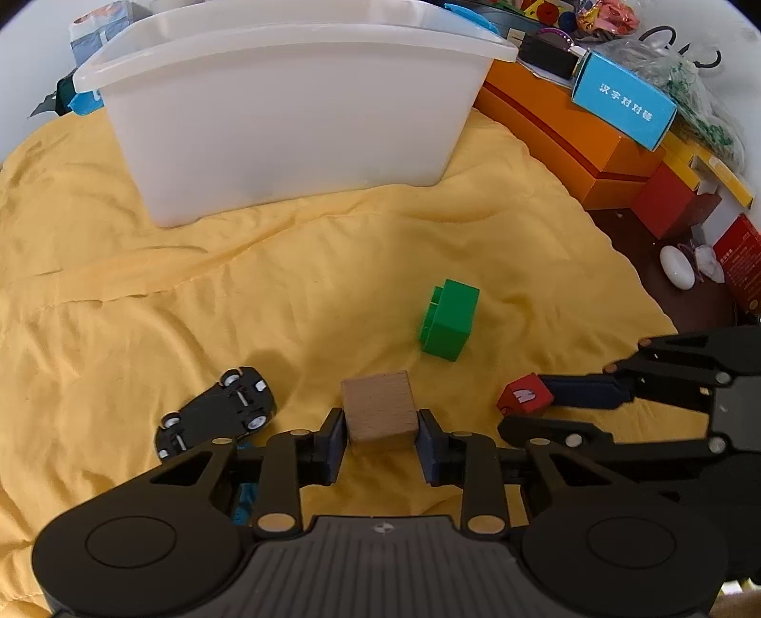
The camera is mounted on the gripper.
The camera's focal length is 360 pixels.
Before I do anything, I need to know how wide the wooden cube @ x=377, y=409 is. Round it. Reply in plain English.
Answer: For the wooden cube @ x=377, y=409, the width is 3 centimetres.
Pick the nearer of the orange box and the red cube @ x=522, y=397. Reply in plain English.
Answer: When the orange box and the red cube @ x=522, y=397 are compared by distance to the camera, the closer is the red cube.
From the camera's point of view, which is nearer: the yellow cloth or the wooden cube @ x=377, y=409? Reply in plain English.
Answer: Comparing the yellow cloth and the wooden cube @ x=377, y=409, the smaller distance from the camera belongs to the wooden cube.
